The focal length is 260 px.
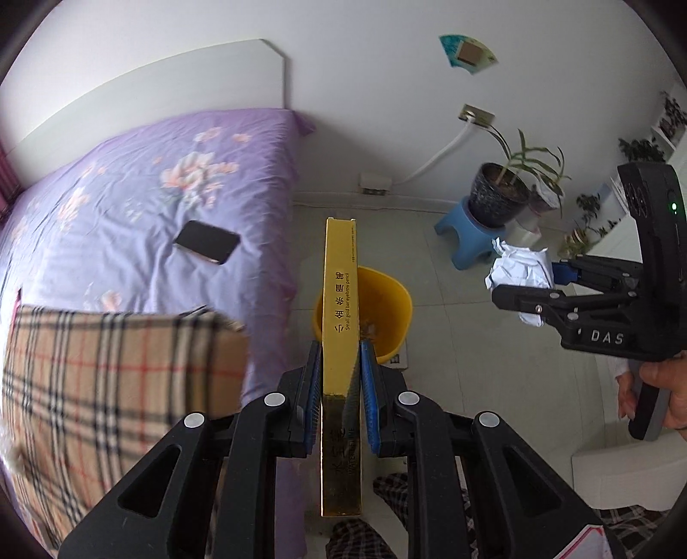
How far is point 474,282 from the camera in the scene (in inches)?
43.69

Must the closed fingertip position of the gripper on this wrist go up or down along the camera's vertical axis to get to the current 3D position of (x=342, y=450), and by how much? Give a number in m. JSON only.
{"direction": "down", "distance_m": 0.031}

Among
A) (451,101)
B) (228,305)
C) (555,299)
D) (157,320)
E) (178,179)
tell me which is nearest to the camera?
(555,299)

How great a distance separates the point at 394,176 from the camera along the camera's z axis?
1.103 meters

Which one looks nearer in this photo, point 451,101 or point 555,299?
point 555,299

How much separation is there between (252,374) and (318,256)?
745 millimetres

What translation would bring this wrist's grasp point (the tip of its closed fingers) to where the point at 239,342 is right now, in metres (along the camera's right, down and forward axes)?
(-0.071, 0.006, 0.039)

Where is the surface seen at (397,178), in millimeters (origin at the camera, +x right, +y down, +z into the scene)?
(251, -477, 1114)

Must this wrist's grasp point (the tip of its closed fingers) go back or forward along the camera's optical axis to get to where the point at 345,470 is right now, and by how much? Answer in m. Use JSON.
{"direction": "back", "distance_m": 0.044}

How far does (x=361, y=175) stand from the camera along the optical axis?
1087 mm

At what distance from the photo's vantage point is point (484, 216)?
93.3cm

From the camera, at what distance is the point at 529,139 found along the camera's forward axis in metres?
0.867

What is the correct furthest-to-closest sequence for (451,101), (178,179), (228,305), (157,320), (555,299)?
(451,101) → (178,179) → (228,305) → (157,320) → (555,299)

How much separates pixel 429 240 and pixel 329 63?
0.887 m

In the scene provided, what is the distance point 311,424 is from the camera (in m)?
0.070

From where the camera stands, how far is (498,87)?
67.3 cm

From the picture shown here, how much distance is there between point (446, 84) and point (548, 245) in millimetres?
1245

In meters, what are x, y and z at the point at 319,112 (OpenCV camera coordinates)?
(-0.081, -0.618, 0.809)

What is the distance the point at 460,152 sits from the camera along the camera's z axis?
980mm

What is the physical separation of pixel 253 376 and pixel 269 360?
0.043 m

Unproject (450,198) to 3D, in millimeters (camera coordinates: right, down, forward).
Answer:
(556, -439, 1228)

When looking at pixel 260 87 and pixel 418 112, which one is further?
pixel 418 112

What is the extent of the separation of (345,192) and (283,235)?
0.677 metres

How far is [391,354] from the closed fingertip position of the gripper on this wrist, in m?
0.428

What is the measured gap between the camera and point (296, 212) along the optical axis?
119.7cm

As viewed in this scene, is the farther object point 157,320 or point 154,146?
point 154,146

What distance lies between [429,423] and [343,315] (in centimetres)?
6.6
